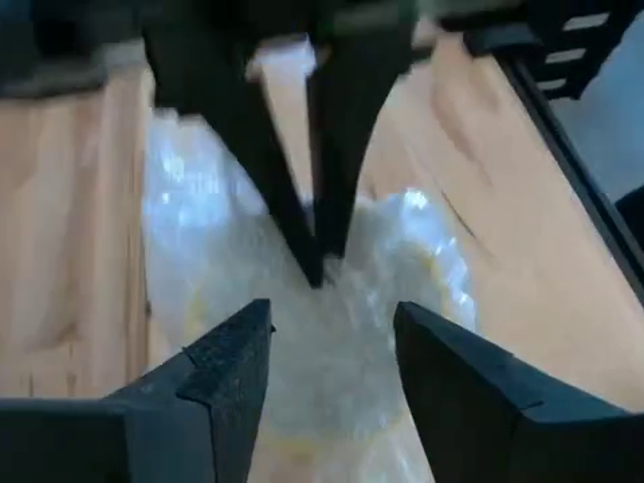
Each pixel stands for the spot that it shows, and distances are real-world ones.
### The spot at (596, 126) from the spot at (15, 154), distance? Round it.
That's roughly 131 cm.

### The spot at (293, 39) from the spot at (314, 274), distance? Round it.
That's roughly 7 cm.

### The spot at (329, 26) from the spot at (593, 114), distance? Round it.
That's roughly 134 cm.

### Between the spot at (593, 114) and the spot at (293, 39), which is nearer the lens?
The spot at (293, 39), it seems.

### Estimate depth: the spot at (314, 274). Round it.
That's 15 cm.

